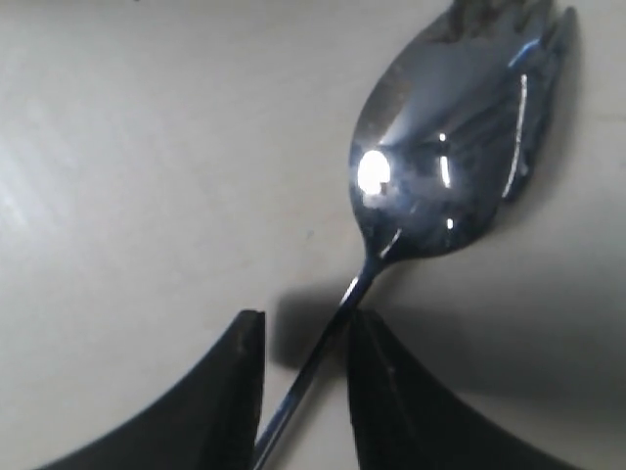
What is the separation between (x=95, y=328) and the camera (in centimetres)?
13.8

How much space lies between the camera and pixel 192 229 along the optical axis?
0.413 ft

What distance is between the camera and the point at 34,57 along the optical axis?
0.396ft

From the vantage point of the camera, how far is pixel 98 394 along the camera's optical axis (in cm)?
14.3

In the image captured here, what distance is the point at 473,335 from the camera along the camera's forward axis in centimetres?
12.0

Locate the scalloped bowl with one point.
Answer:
(449, 166)

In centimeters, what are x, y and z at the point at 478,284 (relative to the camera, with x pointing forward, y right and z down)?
(11.8, 4.1, 1.7)

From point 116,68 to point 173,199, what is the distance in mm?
34

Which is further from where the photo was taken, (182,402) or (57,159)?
(57,159)

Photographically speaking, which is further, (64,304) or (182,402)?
(64,304)

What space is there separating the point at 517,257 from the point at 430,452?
66mm

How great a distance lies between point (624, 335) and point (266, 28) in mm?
110

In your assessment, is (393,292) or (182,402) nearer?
(182,402)

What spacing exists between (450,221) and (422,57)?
0.04m

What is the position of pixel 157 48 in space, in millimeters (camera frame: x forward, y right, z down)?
(116, -37, -40)

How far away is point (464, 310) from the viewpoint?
119 millimetres

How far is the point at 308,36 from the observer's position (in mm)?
110

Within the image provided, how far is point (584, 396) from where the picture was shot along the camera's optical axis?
11.9cm
